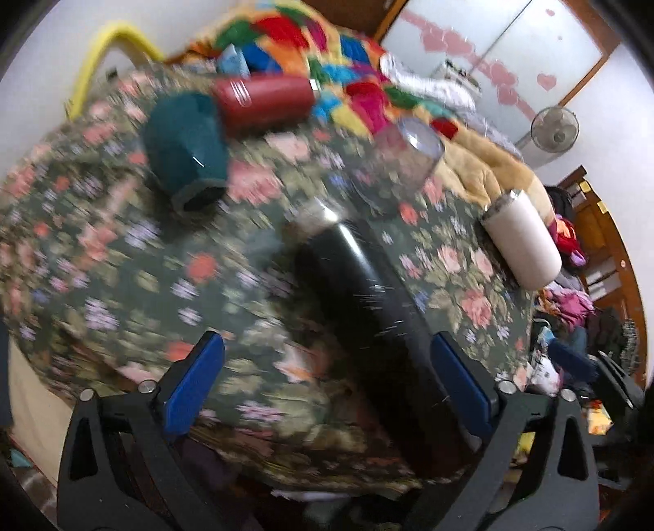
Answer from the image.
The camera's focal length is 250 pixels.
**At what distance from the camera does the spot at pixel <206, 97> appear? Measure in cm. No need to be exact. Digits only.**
15

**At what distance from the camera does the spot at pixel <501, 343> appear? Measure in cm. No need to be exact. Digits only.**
24

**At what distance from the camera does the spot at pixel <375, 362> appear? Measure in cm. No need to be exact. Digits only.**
14

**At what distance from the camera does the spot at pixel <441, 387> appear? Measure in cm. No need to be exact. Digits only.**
12

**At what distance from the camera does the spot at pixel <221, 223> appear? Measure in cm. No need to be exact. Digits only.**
18

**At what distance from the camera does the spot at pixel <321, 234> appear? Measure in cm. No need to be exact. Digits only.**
15

